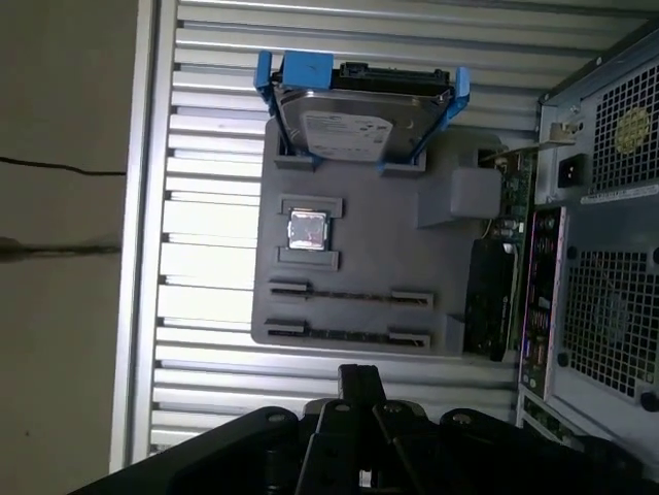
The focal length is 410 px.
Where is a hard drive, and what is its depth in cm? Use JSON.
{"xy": [353, 112], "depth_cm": 24.5}
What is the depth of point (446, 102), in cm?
22.6
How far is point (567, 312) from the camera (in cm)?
30.9
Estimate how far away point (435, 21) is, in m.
0.375
